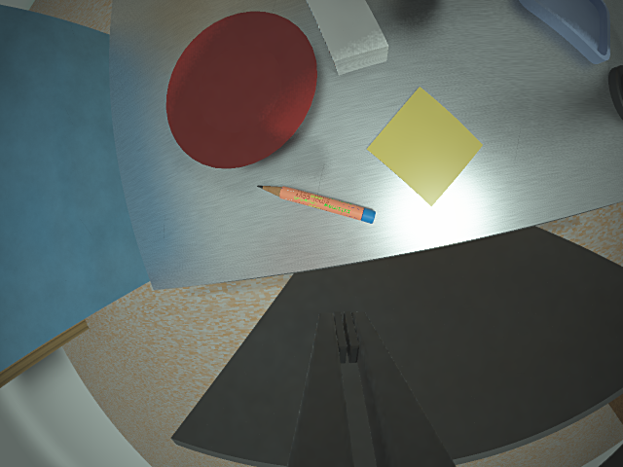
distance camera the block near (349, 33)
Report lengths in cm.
20.0 cm.
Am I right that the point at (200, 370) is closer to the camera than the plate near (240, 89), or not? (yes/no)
No.
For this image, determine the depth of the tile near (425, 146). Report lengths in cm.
24.6 cm.
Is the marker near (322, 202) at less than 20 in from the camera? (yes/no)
Yes.
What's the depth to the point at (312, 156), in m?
0.276 m.
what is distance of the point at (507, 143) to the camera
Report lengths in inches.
8.8 in.
